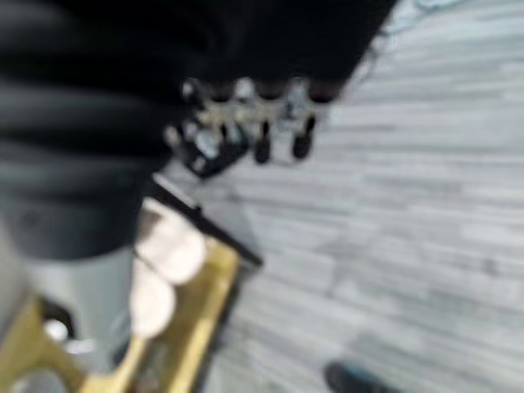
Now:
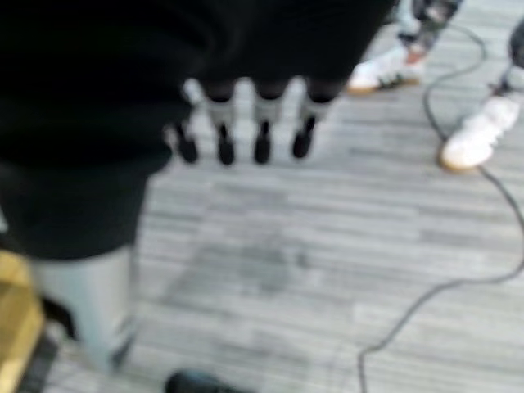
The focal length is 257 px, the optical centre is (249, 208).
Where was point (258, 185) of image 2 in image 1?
[418, 177]
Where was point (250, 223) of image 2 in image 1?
[410, 220]
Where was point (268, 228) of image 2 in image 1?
[436, 226]
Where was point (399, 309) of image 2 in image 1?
out of view
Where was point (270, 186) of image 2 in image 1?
[435, 178]
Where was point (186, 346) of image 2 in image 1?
[345, 339]
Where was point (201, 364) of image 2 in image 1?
[362, 360]
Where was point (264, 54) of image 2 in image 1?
on the gripper
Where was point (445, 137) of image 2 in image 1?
out of view
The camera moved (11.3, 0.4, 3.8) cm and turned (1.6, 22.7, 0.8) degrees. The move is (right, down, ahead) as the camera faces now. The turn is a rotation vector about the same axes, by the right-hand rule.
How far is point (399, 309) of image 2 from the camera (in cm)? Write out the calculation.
Match in image 1: out of view, so can't triangulate
Estimated depth ~ 53.9 cm
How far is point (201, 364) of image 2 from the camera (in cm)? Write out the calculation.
Match in image 1: (362, 360)
Lens distortion: small
With the camera's turn undone = (362, 360) rotated by (-1.6, -22.7, -0.8) degrees = (256, 355)
Parallax in x = 256 - 201 = 55 px
Pixels from centre = 256 - 249 = 7 px
Depth = (focal length * move right - pixels from centre * move ahead) / parallax = (257 * 11.3 - 7 * 3.8) / 55 = (2904.1 - 26.6) / 55 = 2877.5 / 55 = 52.3 cm
